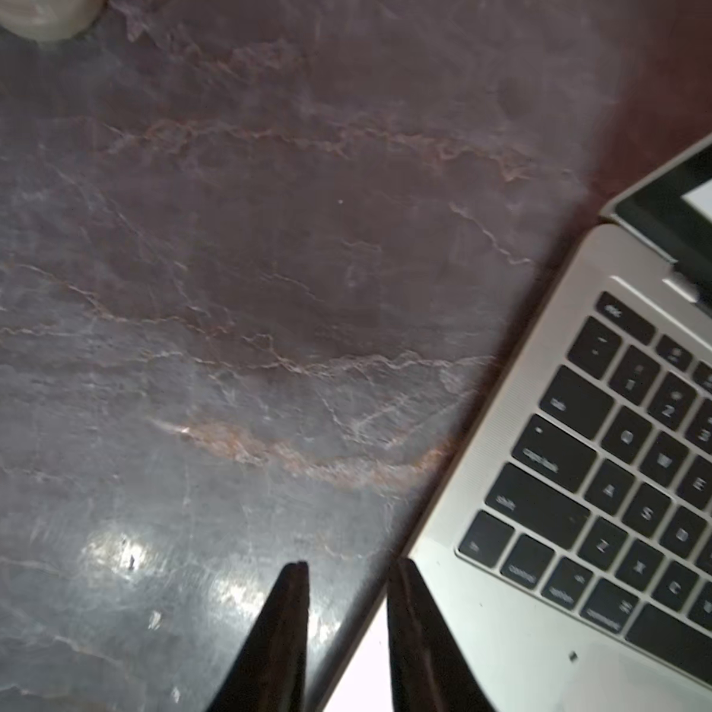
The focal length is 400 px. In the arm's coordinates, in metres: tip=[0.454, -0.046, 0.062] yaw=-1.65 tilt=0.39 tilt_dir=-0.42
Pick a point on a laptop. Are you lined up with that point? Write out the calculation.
Laptop: pixel (663, 547)
Going straight down, the gripper lands at: (331, 489)
Offset right in the picture ≈ 0.131 m
Offset up in the picture ≈ -0.029 m
Picture right, in the arm's axes = (cos(yaw), sin(yaw)) = (cos(-1.65), sin(-1.65)) = (-0.079, -0.997)
Picture up, in the arm's axes = (-sin(yaw), cos(yaw)) = (0.997, -0.079)
Move = offset right · picture right + offset up · picture up = 0.131 · (-0.079, -0.997) + (-0.029) · (0.997, -0.079) = (-0.039, -0.128) m
Goal = tip + move = (0.454, -0.046) + (-0.039, -0.128) = (0.415, -0.174) m
Length of the move = √((-0.039)² + (-0.128)²) = 0.134 m
Lined up (within 0.02 m)? 0.134 ≥ 0.02, so no
